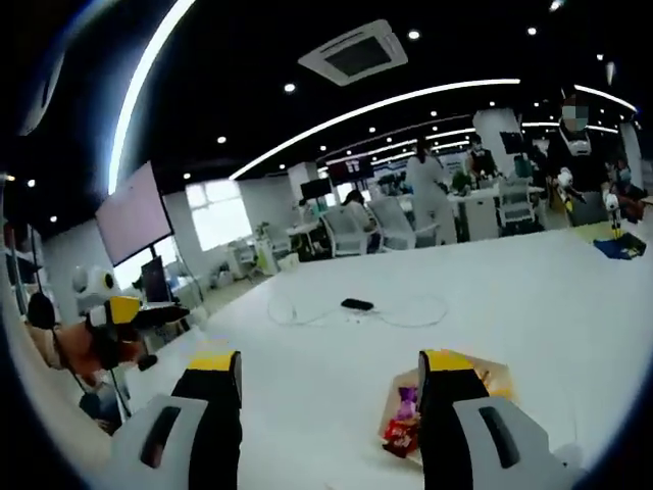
> Of the point at (377, 329) and the point at (361, 222), which one is farther from the camera? Reply in plain English.
Between the point at (377, 329) and the point at (361, 222), the one that lies farther from the camera is the point at (361, 222).
> Please report the distance between the lens and the point at (256, 218). Report lengths in meters. Reply in plain English.
The estimated depth of the point at (256, 218) from the camera is 5.63m.
> What's the z-distance of the point at (189, 224) from the camera? Report lengths in meters. Reply in plain English.
The distance from the camera to the point at (189, 224) is 4.24m.
> At what distance from the camera does the point at (252, 270) appear? Report lengths in meters. Reply in plain English.
In this image, the depth of the point at (252, 270) is roughly 4.70m.
